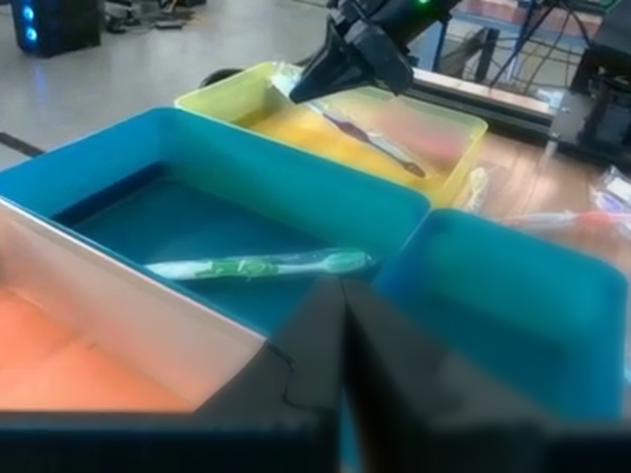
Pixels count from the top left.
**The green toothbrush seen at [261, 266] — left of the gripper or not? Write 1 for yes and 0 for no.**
1

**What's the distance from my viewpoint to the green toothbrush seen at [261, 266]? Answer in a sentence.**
The distance from the camera to the green toothbrush seen at [261, 266] is 39.1 cm.

